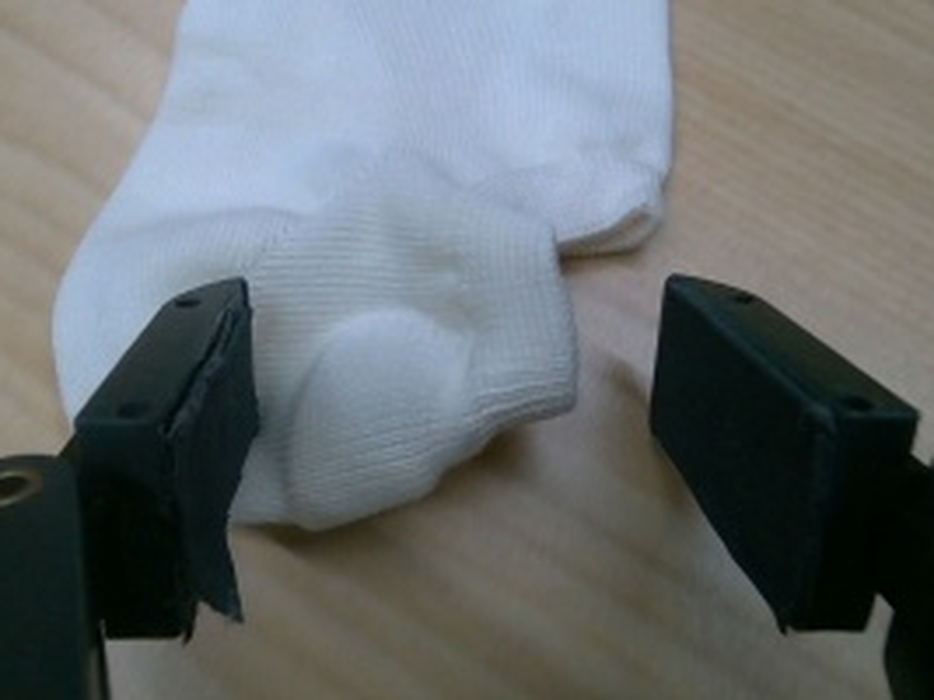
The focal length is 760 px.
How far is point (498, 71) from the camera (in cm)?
11.9
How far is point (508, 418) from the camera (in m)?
0.087
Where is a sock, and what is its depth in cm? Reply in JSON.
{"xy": [411, 138], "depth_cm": 11.1}
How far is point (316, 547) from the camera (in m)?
0.103
